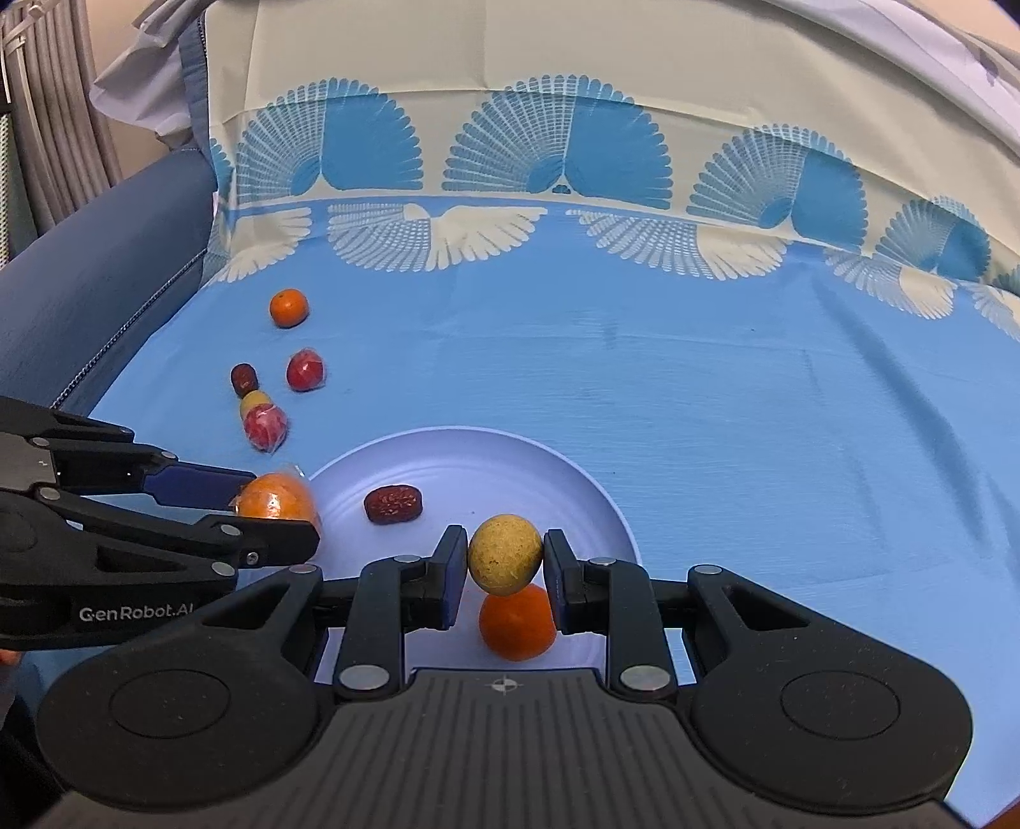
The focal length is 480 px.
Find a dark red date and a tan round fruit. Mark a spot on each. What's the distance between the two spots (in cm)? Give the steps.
Dark red date: pixel (398, 502), depth ≈ 25.8 cm
Tan round fruit: pixel (504, 551), depth ≈ 13.3 cm
Difference across the image ≈ 5.8 cm
Depth difference = 25.8 − 13.3 = 12.5 cm
Straight-line distance = √(difference across the image² + depth difference²) = √(5.8² + 12.5²) = 13.8 cm
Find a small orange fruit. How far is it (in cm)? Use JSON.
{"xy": [288, 309], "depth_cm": 40.8}
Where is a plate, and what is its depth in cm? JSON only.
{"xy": [472, 476], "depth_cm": 28.4}
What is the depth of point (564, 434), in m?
0.32
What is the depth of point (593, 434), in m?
0.31
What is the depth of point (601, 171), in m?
0.51
